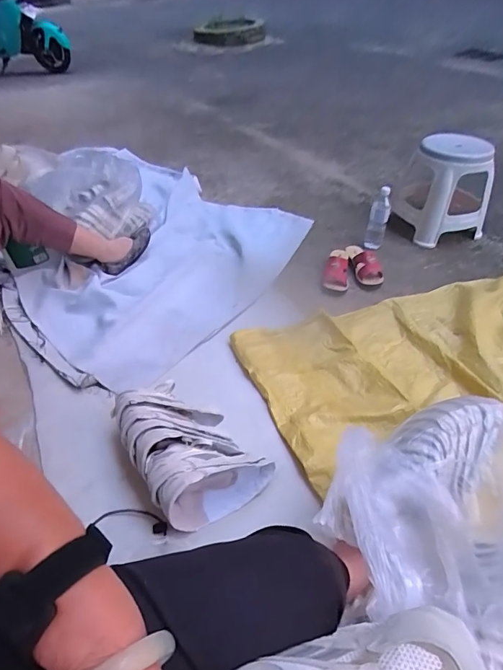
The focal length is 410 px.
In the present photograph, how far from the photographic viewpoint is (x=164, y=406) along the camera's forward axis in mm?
854

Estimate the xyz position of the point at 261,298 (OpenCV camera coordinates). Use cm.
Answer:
(3.2, -11.1, 130.0)

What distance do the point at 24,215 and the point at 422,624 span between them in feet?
4.236

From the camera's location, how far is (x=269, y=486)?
826 mm

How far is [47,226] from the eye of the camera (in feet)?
4.121

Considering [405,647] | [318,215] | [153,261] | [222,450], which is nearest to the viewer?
[405,647]

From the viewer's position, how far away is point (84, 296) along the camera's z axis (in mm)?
1265

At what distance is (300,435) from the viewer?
88.2 cm

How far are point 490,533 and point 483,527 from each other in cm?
1.8

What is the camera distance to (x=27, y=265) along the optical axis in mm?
1377

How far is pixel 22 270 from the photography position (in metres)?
1.367

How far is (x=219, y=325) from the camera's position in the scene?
121.5 cm

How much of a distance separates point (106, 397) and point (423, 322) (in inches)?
35.78

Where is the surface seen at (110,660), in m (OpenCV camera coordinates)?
(-0.072, 0.165, 0.196)

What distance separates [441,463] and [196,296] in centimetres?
88.7

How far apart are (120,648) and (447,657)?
0.821 feet

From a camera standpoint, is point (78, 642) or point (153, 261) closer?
point (78, 642)

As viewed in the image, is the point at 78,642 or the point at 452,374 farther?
the point at 452,374

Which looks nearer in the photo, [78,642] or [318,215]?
[78,642]

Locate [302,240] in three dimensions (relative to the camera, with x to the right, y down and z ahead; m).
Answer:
(0.200, -0.371, 1.650)

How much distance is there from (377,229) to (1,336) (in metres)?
1.310

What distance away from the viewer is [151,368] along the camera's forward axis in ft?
3.520

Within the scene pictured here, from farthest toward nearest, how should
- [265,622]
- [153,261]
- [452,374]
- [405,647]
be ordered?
[153,261] > [452,374] > [265,622] > [405,647]
